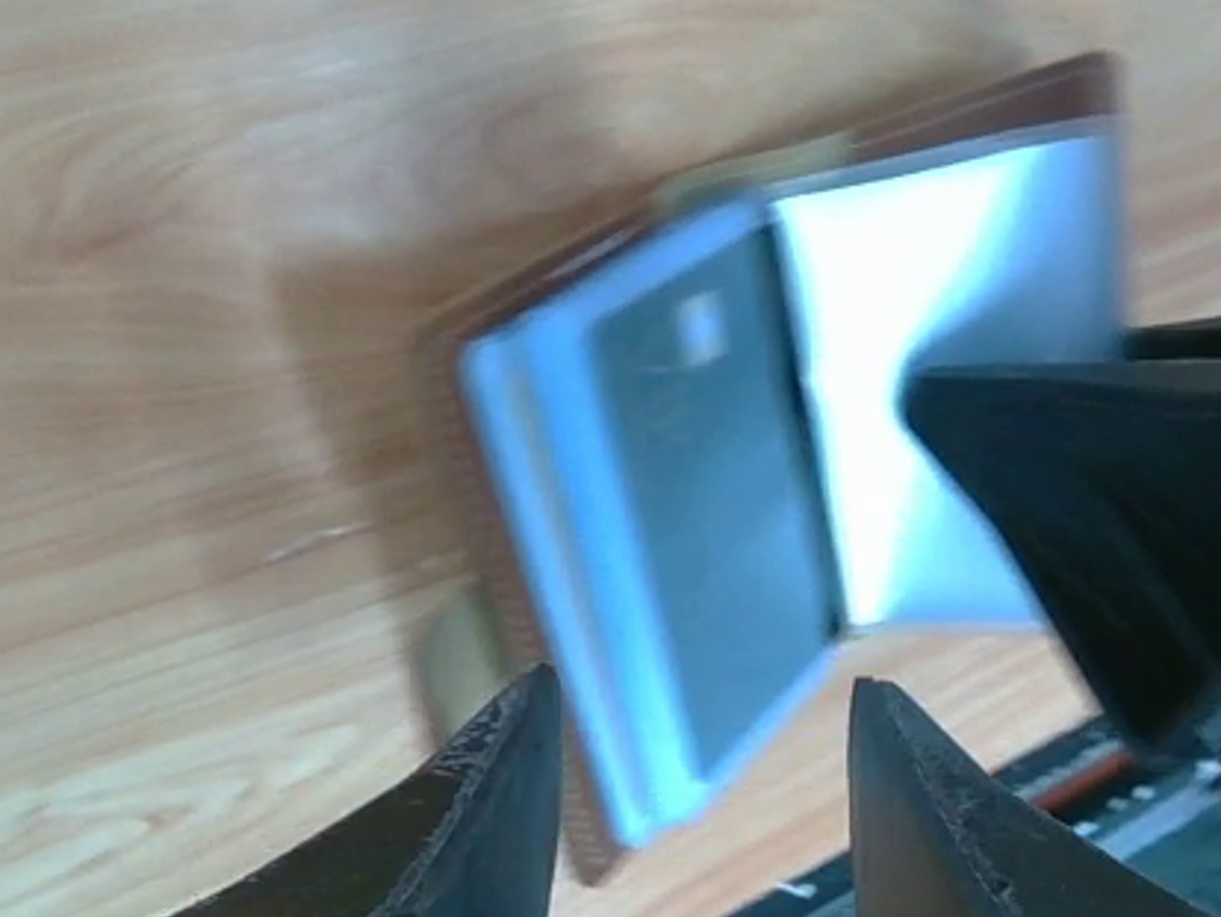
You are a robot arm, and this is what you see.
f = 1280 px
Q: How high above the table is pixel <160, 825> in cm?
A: 0.0 centimetres.
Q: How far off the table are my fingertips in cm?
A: 8.5 centimetres.
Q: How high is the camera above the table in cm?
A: 19.8 centimetres.
